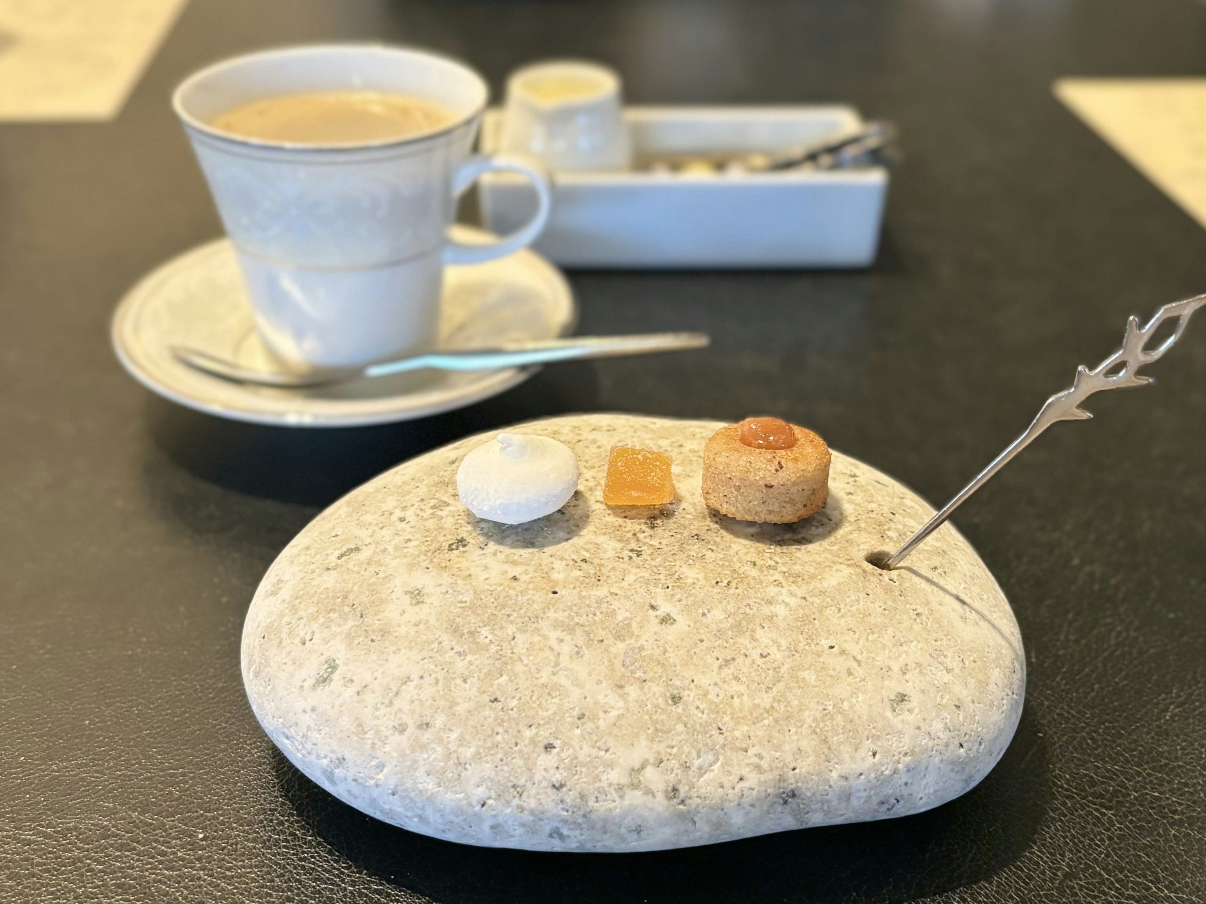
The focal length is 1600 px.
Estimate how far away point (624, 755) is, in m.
0.337
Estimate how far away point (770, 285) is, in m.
0.552
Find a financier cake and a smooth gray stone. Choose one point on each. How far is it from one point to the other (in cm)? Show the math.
Financier cake: pixel (766, 471), depth ≈ 36.4 cm
Smooth gray stone: pixel (628, 656), depth ≈ 34.6 cm
Gap across the image ≈ 5.1 cm
Depth gap = 36.4 - 34.6 = 1.8 cm
Total distance = sqrt(gap across the image^2 + depth gap^2) = sqrt(5.1^2 + 1.8^2) = 5.4 cm
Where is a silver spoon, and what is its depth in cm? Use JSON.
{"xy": [457, 358], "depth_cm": 46.0}
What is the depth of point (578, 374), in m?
0.498
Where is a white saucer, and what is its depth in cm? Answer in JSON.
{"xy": [232, 334], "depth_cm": 48.6}
